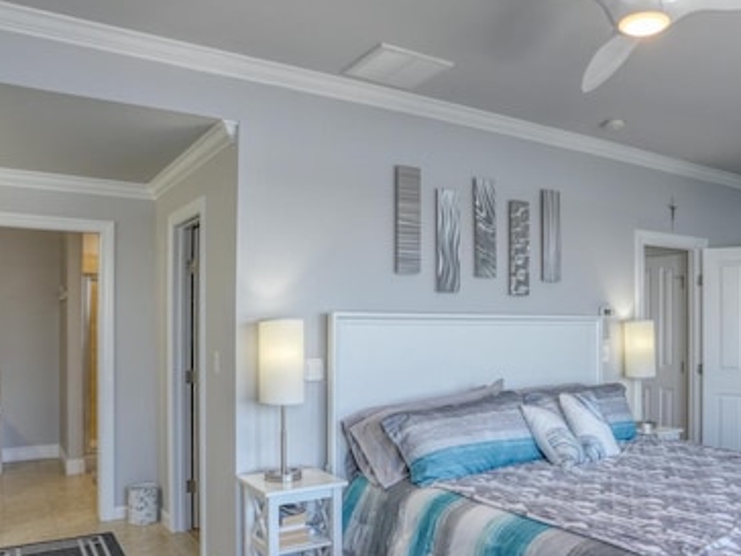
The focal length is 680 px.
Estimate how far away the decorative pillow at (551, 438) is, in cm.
342.6
